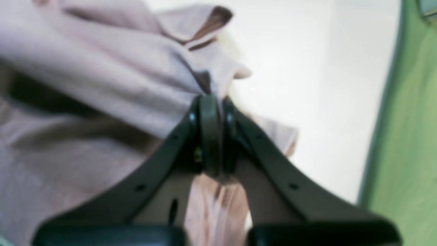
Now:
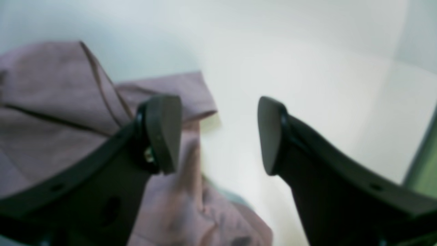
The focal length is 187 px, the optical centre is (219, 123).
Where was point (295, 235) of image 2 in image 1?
hidden
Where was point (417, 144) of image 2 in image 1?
[386, 74]
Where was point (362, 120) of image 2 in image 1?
[326, 55]
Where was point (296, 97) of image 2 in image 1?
[258, 40]
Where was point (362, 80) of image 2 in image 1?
[316, 21]
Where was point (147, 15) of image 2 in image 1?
out of view
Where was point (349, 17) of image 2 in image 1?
out of view
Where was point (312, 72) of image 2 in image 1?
[268, 18]
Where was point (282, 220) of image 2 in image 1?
hidden
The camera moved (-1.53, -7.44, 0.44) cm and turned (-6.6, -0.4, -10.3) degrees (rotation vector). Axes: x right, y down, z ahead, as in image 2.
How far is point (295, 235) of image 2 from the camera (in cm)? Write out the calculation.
In image 1: hidden, so can't triangulate
Depth by eye: about 19.3 cm
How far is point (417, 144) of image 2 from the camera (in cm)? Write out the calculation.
In image 1: (386, 74)
Lens distortion: small
With the camera's turn undone = (386, 74) rotated by (6.6, 0.4, 10.3) degrees = (401, 82)
Shift in y = 82 - 144 = -62 px
Pixels from centre = 82 - 123 = -41 px
Depth = (focal length * move down - pixels from centre * move ahead) / shift = (187 * (-7.44) - (-41) * 0.44) / (-62) = (-1391.28 - (-18.04)) / (-62) = -1373.24 / (-62) = 22.1 cm
